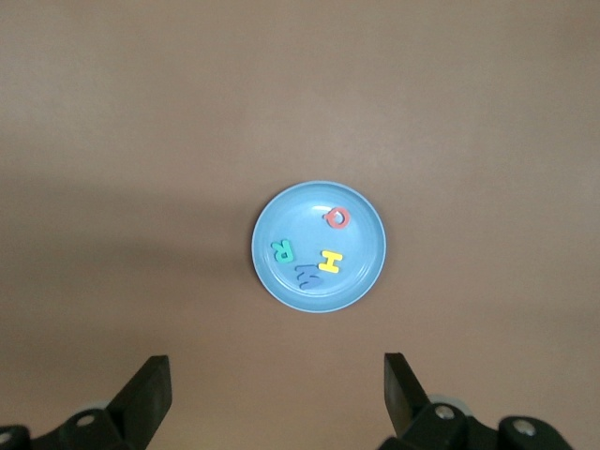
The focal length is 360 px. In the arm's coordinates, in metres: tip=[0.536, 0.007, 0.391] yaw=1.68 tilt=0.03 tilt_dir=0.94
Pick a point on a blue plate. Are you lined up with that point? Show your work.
Blue plate: at (320, 234)
Where the gripper would land: (286, 231)
Error right in the picture ≈ 0.051 m
Error up in the picture ≈ -0.007 m
Picture right, in the arm's axes = (cos(yaw), sin(yaw)) = (cos(1.68), sin(1.68)) = (-0.109, 0.994)
Picture up, in the arm's axes = (-sin(yaw), cos(yaw)) = (-0.994, -0.109)
Move = error right × picture right + error up × picture up = 0.051 × (-0.109, 0.994) + (-0.007) × (-0.994, -0.109) = (0.001, 0.051) m
Target = tip + move = (0.536, 0.007) + (0.001, 0.051) = (0.537, 0.058) m
Distance to move = √(0.001² + 0.051²) = 0.051 m
Lined up (within 0.02 m)? 0.051 ≥ 0.02, so no
